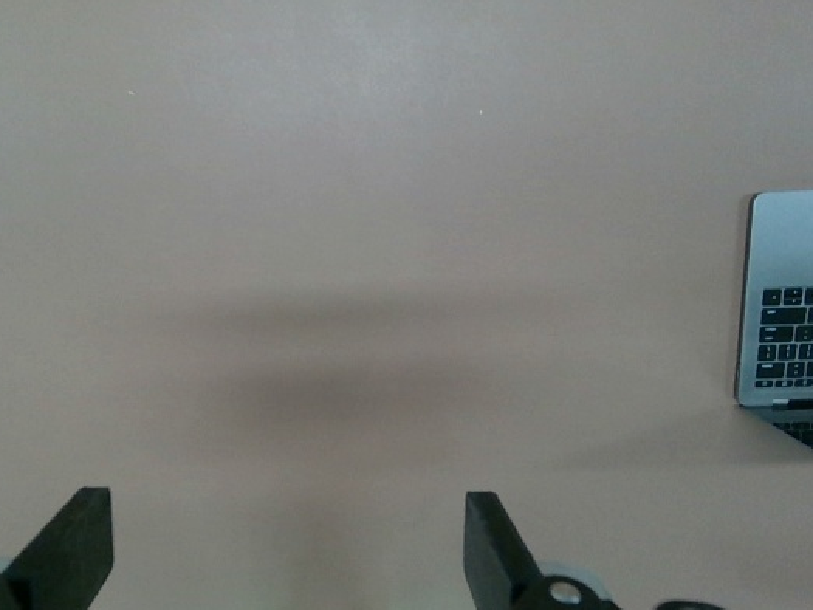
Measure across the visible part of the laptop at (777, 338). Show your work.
True size ≈ 23.2 cm
Endpoints: (777, 192), (777, 426)
Apparent size = 426 - 192 = 234 px
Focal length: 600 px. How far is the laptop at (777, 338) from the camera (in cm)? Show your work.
Distance = focal length × true size / apparent size = 600 × 23.2 / 234 = 59.5 cm
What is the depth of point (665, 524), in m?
0.620
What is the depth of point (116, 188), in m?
0.584
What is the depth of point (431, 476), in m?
0.624
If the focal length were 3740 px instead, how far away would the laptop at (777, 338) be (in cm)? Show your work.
Distance = focal length × true size / apparent size = 3740 × 23.2 / 234 = 370.8 cm
